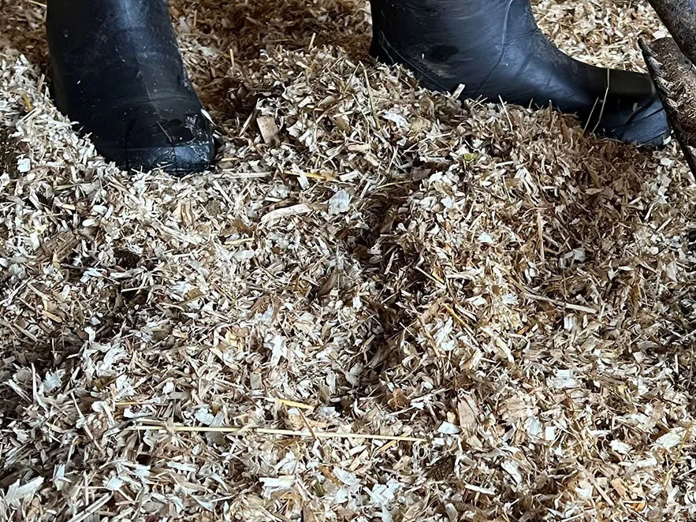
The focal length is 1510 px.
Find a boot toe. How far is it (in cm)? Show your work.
Pixel: (158, 141)
Opposite edges: (92, 139), (214, 143)
Size in pixels = √((214 − 92)² + (143 − 139)²) = 122 px
Physical size ≈ 9.8 cm
Depth = focal length × physical size / size in pixels = 1510 × 9.8 / 122 = 121.3 cm
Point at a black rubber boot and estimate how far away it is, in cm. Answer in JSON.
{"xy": [114, 20], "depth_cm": 120.9}
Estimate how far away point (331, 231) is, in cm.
117.5
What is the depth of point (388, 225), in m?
1.159
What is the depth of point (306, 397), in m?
1.066
